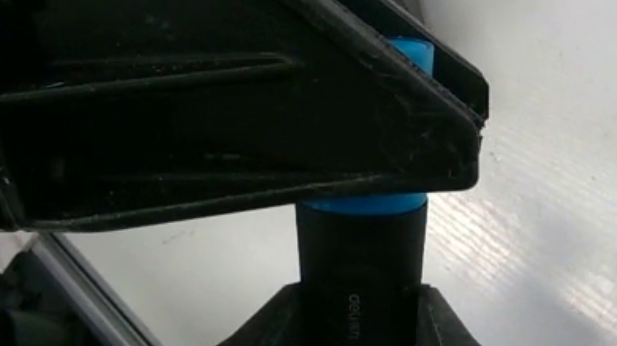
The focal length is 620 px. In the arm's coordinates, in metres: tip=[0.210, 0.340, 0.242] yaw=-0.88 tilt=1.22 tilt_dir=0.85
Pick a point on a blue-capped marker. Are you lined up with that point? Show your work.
Blue-capped marker: at (361, 244)
Where the gripper would land, going straight down: (359, 302)
Error right in the picture: about 0.012 m
Error up in the picture: about 0.007 m
Picture right, in the arm's axes = (cos(yaw), sin(yaw)) = (cos(-0.88), sin(-0.88)) = (0.637, -0.771)
Picture up, in the arm's axes = (-sin(yaw), cos(yaw)) = (0.771, 0.637)
Move = error right * picture right + error up * picture up = 0.012 * (0.637, -0.771) + 0.007 * (0.771, 0.637) = (0.013, -0.005) m
Target = tip + move = (0.210, 0.340) + (0.013, -0.005) = (0.223, 0.335) m
Length of the move = sqrt(0.013^2 + (-0.005)^2) = 0.014 m
Lined up (within 0.02 m)? 0.014 < 0.02, so yes
